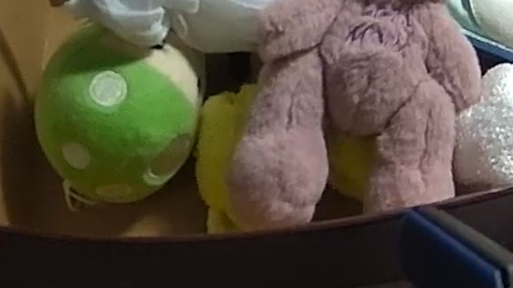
**Question:** After a horizontal mirror of the image, is the green plush at (114, 110) found to the right or left of the brown plush bear at (365, 50)? Answer in JSON.
**Answer:** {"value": "right"}

**Question:** If the photo is cropped starting at the lower edge, would the green plush at (114, 110) be removed before the brown plush bear at (365, 50)? Answer in JSON.
**Answer:** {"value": "yes"}

**Question:** Panning a tight window horizontally from the brown plush bear at (365, 50) toward the green plush at (114, 110): is that a pan to the right or left? Answer in JSON.
**Answer:** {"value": "left"}

